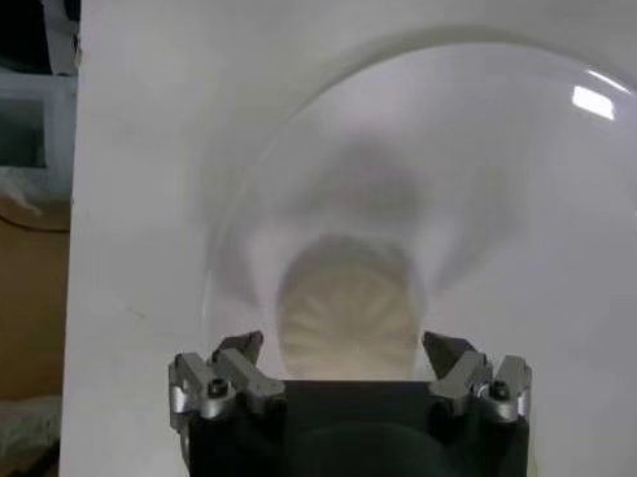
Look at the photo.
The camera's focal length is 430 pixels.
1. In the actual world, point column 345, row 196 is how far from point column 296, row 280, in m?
~0.06 m
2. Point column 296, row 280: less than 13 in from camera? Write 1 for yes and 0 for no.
1
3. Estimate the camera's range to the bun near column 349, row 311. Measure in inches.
~11 in
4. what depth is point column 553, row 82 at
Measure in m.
~0.24 m
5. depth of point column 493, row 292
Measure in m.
~0.26 m
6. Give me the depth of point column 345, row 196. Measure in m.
~0.26 m
